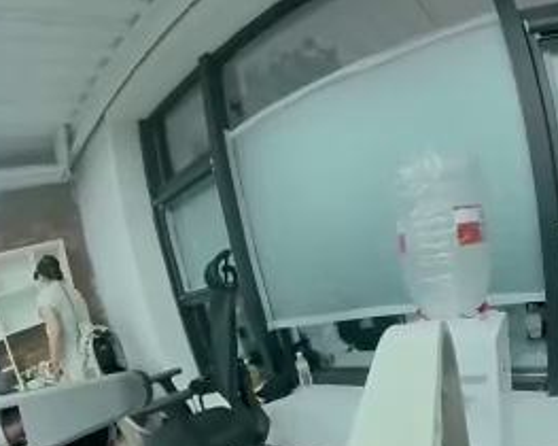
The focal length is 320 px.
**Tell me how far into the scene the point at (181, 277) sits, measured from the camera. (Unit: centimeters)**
273.5 cm

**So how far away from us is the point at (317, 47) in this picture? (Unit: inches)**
70.6 in

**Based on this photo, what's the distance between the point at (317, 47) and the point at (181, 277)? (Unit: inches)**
75.8 in

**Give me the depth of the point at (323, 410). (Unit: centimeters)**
143.5 cm

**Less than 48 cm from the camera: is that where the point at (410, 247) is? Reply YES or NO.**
NO

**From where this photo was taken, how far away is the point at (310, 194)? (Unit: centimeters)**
179.5 cm

